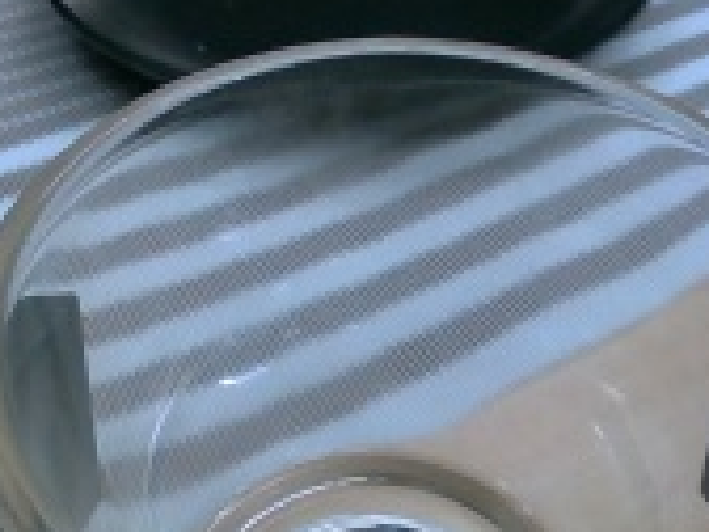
Checking: how far is the spot at pixel (386, 466) from my camera right now (cm)? 15
Range to the spot at pixel (352, 441) (cm)? 15
What is the depth value of the spot at pixel (246, 213) (cm)? 11
How much distance lies between the spot at pixel (386, 466) and the spot at pixel (609, 314), point to point (cm)? 5
How far back from the lens is the spot at pixel (673, 483) (cm)? 11
In this photo, does the spot at pixel (432, 221) lie less than 8 cm from the point the shot was taken from? True or false? False.
Give me the depth of the spot at pixel (609, 314). Use cm. 12
